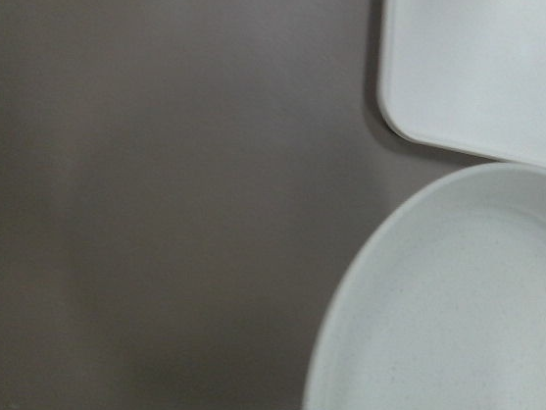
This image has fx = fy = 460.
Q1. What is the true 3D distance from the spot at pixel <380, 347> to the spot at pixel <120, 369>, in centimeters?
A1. About 14.2 cm, straight-line.

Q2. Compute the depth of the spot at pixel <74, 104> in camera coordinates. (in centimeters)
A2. Its depth is about 25.3 cm.

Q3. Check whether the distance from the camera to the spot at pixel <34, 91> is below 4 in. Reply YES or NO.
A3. NO

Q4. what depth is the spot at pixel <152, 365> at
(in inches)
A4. The depth is 9.9 in.

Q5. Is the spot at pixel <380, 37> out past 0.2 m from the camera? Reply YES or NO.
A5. YES

